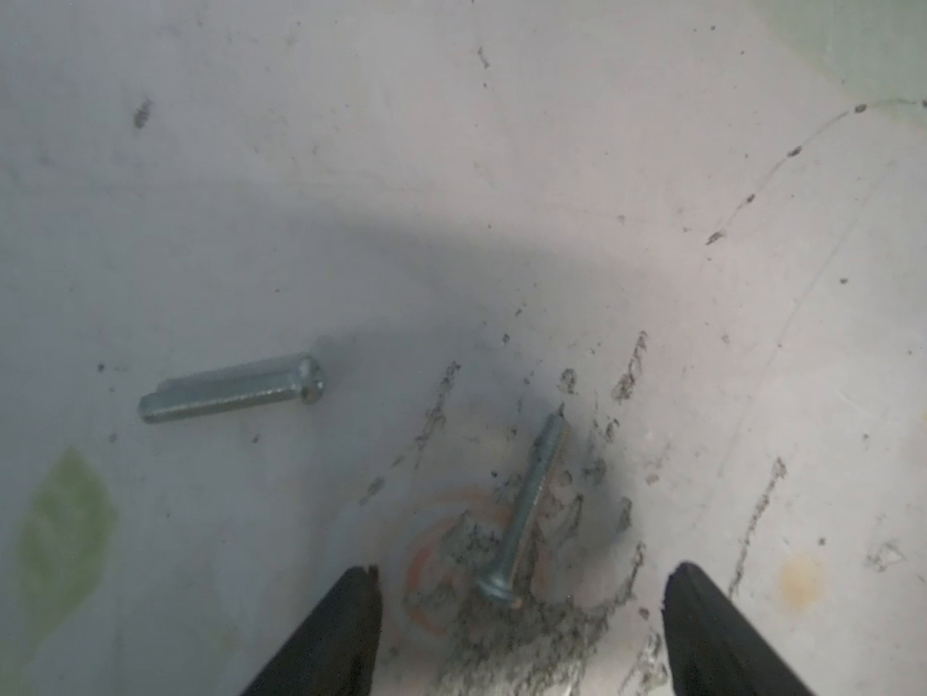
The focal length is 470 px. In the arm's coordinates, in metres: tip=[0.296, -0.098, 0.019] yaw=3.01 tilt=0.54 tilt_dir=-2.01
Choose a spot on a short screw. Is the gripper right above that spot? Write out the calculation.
Short screw: at (496, 580)
Where the gripper would land: (513, 551)
Offset right in the image: about -0.003 m
Offset up in the image: about -0.005 m
Image right, in the arm's axes = (cos(yaw), sin(yaw)) = (cos(3.01), sin(3.01)) = (-0.991, 0.131)
Image up, in the arm's axes = (-sin(yaw), cos(yaw)) = (-0.131, -0.991)
Move = offset right * image right + offset up * image up = -0.003 * (-0.991, 0.131) + (-0.005) * (-0.131, -0.991) = (0.004, 0.005) m
Target = tip + move = (0.296, -0.098) + (0.004, 0.005) = (0.300, -0.093) m
Length of the move = sqrt(0.004^2 + 0.005^2) = 0.006 m
Lined up (within 0.02 m)? 0.006 < 0.02, so yes
